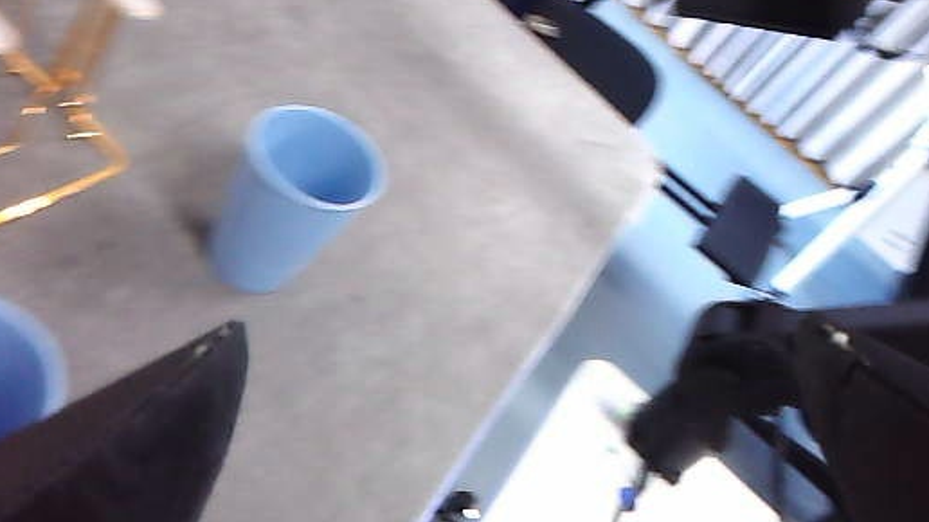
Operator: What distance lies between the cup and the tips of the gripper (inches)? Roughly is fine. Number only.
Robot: 14
